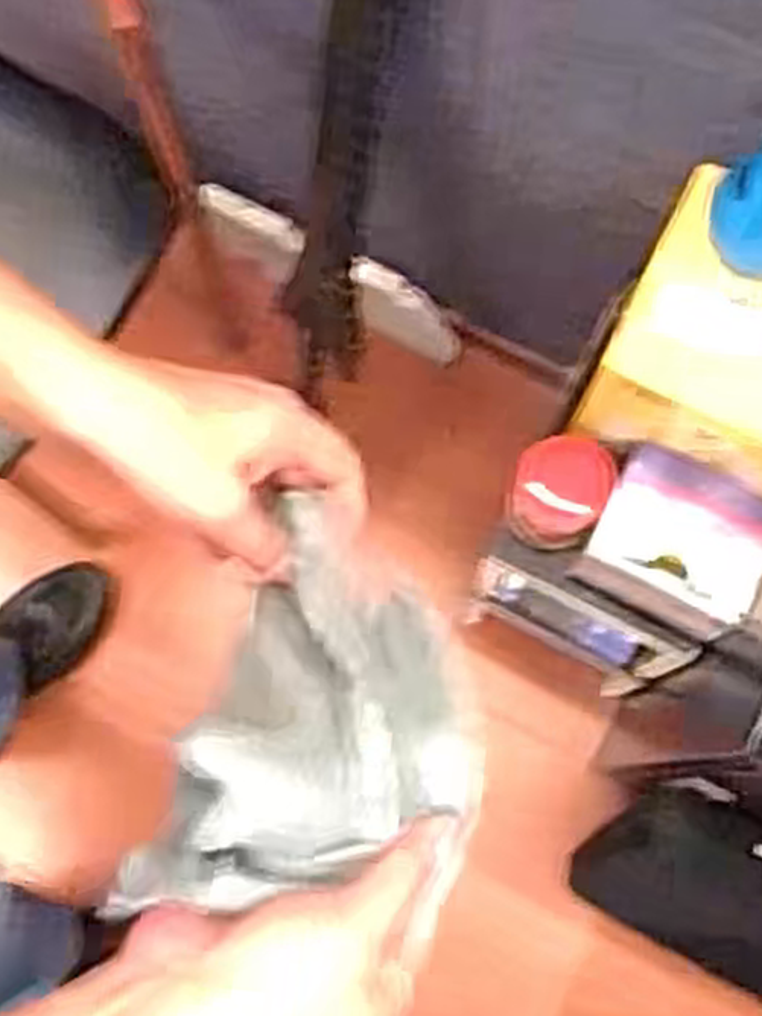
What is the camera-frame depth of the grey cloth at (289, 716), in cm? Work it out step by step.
Edge pixels: (300, 490), (114, 920)
Physical span across the line of sight: about 19.0 cm
Span in the image = sqrt((300 - 114)^2 + (920 - 490)^2) = 469 px
Focal length: about 1200 px
Distance from the camera = focal length * physical span / span in the image = 1200 * 19.0 / 469 = 48.6 cm
